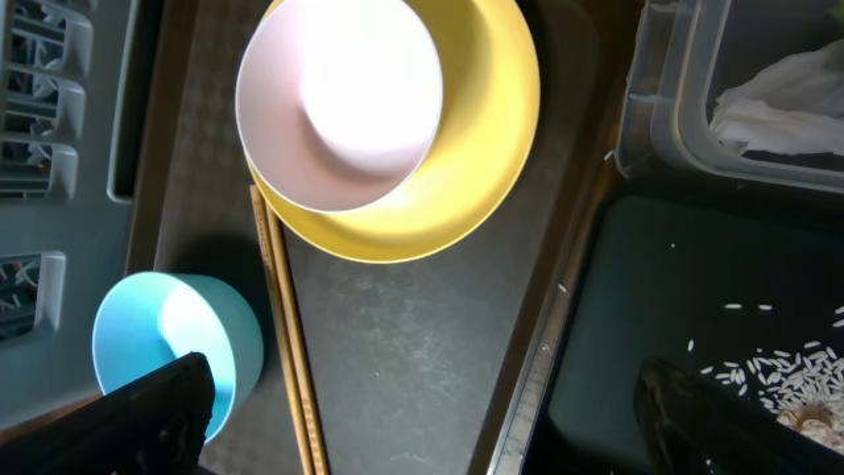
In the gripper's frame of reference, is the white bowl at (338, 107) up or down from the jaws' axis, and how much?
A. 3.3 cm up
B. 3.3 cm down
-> A
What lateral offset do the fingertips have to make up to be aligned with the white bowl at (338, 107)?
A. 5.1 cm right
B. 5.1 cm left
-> B
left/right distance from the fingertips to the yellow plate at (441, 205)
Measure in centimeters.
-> 1.3 cm right
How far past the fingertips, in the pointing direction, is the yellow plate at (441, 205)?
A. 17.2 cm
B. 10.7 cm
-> A
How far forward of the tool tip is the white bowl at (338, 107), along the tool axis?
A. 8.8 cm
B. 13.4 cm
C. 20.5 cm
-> C
